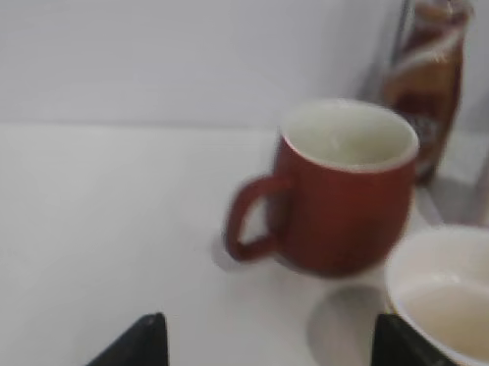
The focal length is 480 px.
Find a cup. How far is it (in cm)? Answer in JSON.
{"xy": [338, 188], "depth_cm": 25.2}
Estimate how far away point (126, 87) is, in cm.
40.8
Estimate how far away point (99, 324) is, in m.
0.264
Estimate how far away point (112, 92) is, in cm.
41.0
